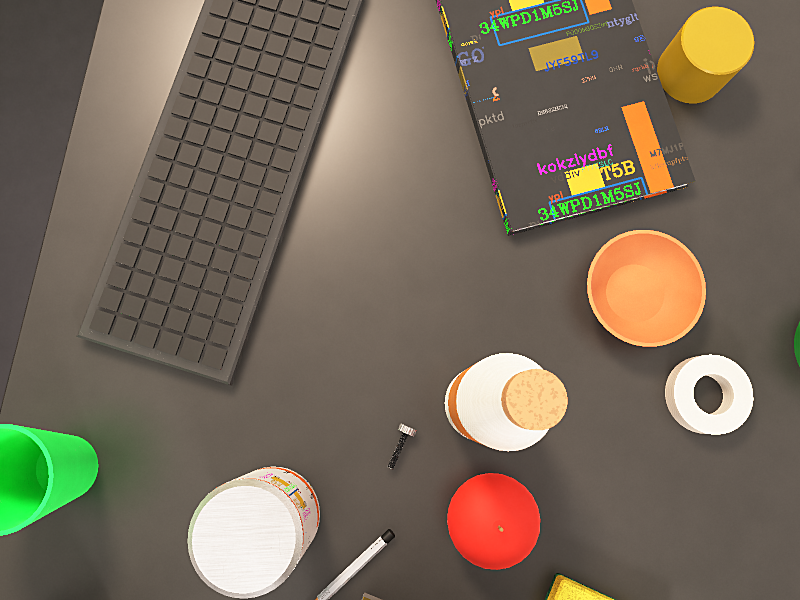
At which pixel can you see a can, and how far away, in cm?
[253,531], 45.4 cm

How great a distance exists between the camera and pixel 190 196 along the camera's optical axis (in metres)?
0.583

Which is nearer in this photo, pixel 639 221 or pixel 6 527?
pixel 6 527

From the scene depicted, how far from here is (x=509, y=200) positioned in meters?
0.585

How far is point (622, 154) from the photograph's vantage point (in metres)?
0.591

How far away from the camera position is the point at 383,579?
0.554m

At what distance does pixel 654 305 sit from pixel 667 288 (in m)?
0.018

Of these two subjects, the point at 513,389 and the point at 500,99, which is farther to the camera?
the point at 500,99

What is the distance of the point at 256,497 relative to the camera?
1.499 ft

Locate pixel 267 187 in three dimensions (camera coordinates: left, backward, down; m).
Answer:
(0.109, -0.585, -0.093)

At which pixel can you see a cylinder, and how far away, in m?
(705,54), 0.562 m

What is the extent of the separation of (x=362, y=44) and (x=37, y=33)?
114.4 cm

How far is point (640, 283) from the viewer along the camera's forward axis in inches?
23.09

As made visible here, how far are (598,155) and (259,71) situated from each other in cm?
29.3

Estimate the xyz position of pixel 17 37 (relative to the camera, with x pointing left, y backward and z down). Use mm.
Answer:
(784, -1457, -538)

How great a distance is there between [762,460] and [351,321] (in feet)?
1.144

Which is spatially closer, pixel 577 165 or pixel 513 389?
pixel 513 389

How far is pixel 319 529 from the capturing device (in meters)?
0.560

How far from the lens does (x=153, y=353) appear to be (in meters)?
0.567
